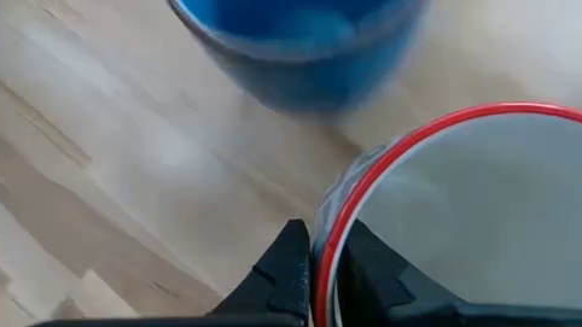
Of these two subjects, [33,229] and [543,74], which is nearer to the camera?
[543,74]

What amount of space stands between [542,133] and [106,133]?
0.855ft

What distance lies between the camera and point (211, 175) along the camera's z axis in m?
0.256

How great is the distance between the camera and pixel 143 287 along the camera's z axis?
0.817 ft

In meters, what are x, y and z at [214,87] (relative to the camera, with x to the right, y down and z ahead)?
(-0.052, -0.052, 0.267)

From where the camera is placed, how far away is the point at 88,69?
11.18 inches

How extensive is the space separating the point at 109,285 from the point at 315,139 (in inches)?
6.51

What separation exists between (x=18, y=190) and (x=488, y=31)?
0.317m

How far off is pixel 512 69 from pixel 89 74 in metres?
0.272

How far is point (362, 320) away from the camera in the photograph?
0.070 m

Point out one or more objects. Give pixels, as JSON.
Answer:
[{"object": "blue mug", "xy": [287, 17]}]

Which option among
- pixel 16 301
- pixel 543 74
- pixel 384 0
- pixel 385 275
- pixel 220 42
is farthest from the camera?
pixel 16 301

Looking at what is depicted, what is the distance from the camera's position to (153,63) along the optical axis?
277mm

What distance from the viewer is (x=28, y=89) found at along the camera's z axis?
288 mm

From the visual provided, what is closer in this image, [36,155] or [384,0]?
[384,0]

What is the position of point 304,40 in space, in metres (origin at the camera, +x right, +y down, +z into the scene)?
(0.007, -0.065, 0.207)

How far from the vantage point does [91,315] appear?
250mm

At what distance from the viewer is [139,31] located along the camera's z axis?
284mm
